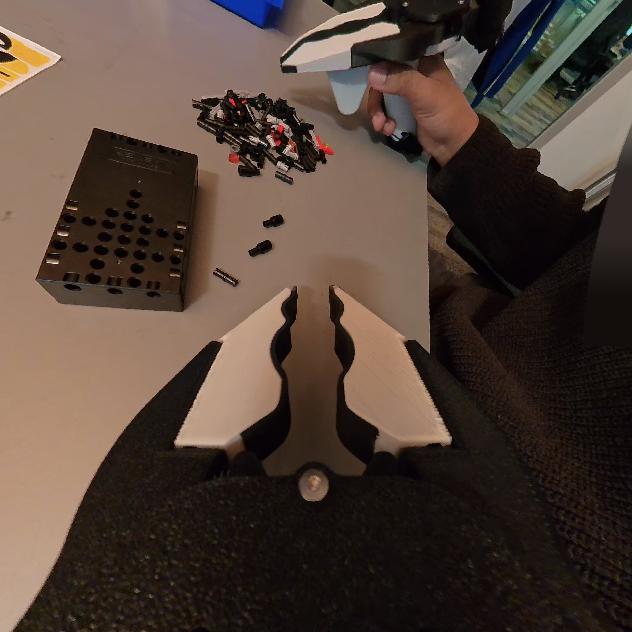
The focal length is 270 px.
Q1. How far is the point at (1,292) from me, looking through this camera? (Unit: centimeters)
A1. ~12.8 centimeters

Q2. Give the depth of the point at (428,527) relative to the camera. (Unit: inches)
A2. ~1.8 inches

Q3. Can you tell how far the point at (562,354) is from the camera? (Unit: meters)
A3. ~0.188 meters

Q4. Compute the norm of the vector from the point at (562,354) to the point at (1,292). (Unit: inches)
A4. ~13.2 inches

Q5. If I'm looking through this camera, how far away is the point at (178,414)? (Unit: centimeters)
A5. ~6.9 centimeters

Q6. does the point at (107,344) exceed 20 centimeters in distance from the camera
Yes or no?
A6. no

